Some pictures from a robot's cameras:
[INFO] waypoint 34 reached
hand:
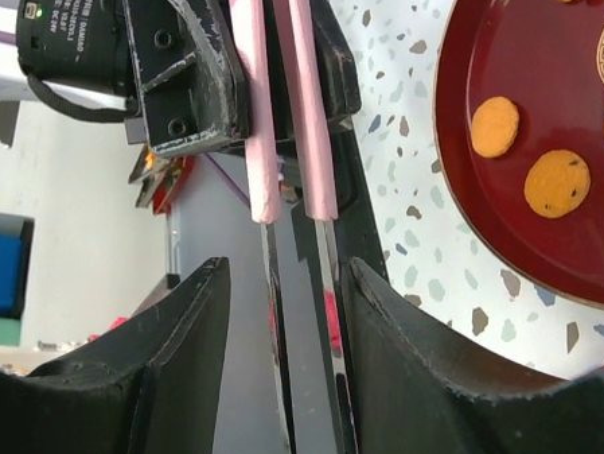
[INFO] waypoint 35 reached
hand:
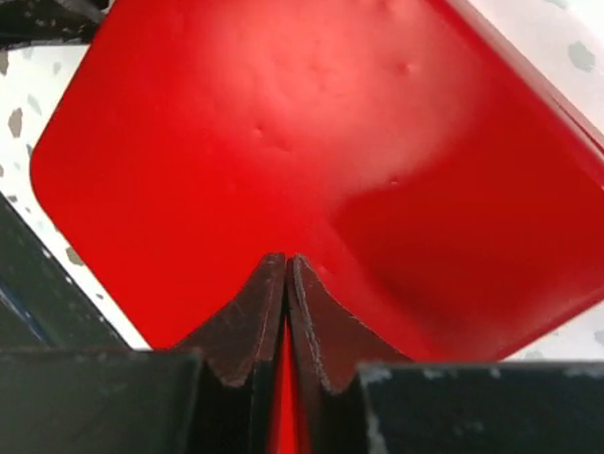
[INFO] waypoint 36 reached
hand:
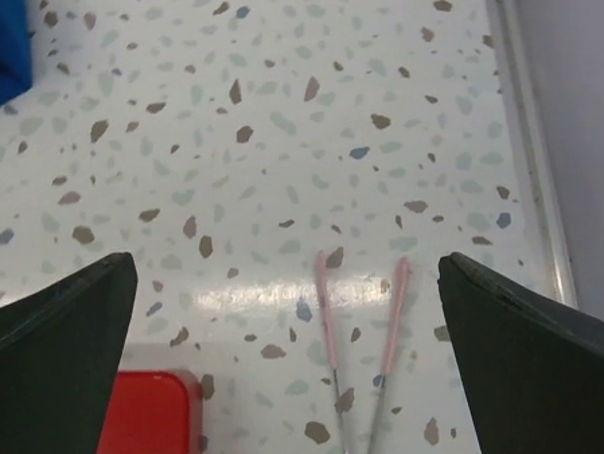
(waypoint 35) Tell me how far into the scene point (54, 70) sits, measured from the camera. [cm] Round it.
30
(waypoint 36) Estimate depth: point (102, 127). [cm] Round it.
50
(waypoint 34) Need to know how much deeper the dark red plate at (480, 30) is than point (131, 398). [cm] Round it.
34
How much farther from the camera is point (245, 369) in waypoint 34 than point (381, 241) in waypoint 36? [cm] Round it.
20
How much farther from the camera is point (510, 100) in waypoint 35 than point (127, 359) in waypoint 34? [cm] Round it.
7
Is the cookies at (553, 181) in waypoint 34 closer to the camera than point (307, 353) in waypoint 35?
No.
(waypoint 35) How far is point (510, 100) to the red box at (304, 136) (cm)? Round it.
6
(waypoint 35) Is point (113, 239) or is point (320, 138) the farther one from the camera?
point (113, 239)
